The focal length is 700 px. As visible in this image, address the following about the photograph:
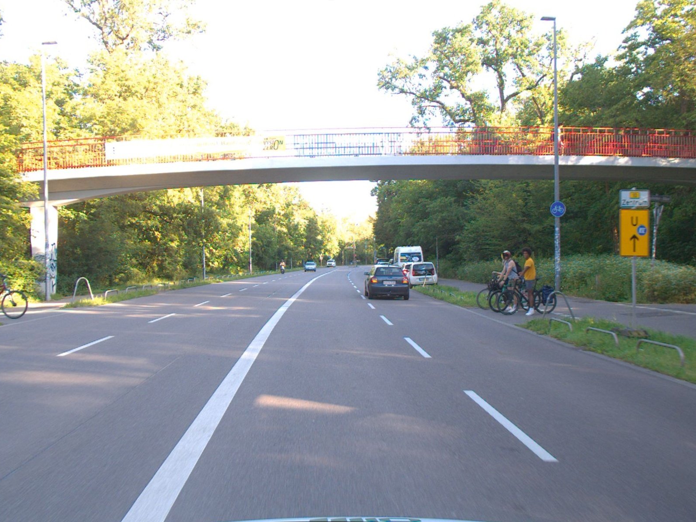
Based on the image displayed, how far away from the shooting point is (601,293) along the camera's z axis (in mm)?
25685

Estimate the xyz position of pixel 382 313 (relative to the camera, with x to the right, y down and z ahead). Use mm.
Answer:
(1023, 1504, 21066)

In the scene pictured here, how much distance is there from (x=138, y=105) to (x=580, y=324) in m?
33.1

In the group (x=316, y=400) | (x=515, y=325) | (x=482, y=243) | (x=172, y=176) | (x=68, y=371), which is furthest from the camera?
(x=482, y=243)

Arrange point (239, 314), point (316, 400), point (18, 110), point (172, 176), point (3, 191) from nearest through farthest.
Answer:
point (316, 400), point (239, 314), point (3, 191), point (172, 176), point (18, 110)

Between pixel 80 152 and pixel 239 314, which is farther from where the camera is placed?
pixel 80 152

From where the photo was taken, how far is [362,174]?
32745 millimetres

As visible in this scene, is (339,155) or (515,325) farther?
(339,155)

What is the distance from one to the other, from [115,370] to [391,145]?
2384 cm

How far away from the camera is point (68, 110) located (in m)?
41.4

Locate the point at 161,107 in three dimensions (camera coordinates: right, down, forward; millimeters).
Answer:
(-12702, -9968, 47484)

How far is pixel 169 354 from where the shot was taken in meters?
11.3

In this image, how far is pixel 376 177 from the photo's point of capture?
109 ft

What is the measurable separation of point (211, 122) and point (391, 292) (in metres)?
43.6

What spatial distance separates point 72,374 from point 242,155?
87.4 feet

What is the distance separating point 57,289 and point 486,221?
2490cm

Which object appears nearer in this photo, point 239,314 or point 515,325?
point 515,325

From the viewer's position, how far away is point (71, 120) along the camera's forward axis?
133ft

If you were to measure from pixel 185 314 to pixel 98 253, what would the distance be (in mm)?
20045

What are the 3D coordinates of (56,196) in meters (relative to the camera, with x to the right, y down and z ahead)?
(-13.40, -2.83, 31.95)

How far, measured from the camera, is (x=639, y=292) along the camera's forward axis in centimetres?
2919

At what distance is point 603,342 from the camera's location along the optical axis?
42.5 feet

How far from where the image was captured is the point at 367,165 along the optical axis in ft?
104
